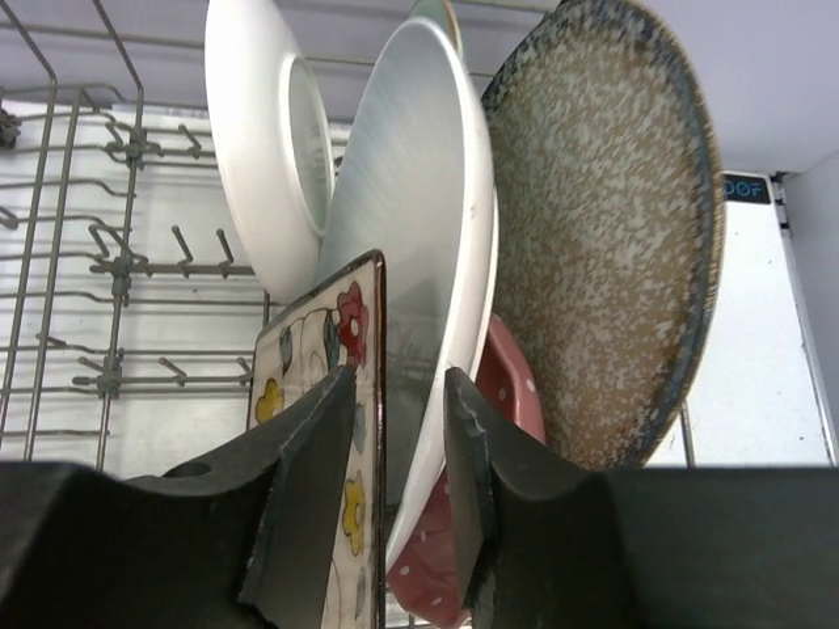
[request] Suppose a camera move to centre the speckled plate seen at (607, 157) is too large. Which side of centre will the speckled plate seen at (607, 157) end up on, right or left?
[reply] left
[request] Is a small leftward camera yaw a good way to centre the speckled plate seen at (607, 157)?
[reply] no
